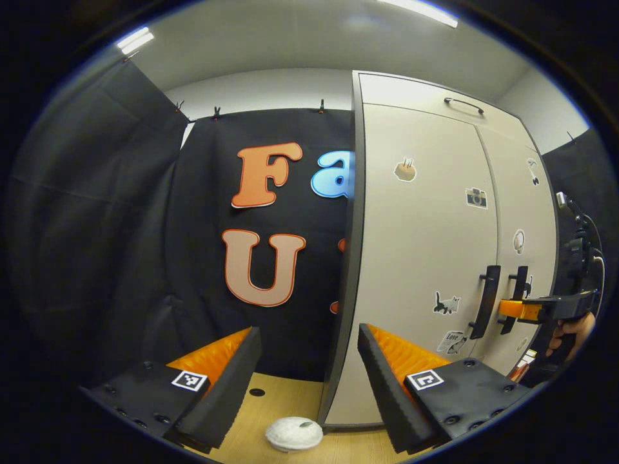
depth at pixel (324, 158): 0.78 meters
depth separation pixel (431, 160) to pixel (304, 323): 0.41 meters
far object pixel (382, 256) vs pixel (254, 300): Pixel (254, 300)
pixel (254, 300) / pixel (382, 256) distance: 0.60 meters
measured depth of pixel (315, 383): 0.69 meters
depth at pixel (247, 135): 0.81 meters
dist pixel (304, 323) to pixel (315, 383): 0.38 meters
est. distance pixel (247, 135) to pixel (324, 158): 0.38 meters
